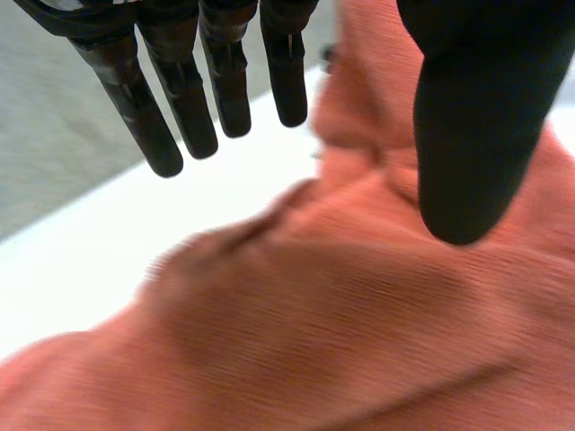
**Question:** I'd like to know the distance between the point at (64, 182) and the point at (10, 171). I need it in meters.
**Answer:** 0.079 meters

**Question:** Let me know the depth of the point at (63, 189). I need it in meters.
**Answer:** 0.637 meters

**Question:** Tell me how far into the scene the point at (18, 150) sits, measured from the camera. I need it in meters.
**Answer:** 0.585 meters

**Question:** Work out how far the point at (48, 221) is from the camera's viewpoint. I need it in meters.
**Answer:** 0.585 meters

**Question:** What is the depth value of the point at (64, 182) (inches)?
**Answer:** 25.1 inches

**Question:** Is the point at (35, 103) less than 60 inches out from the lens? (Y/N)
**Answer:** Y

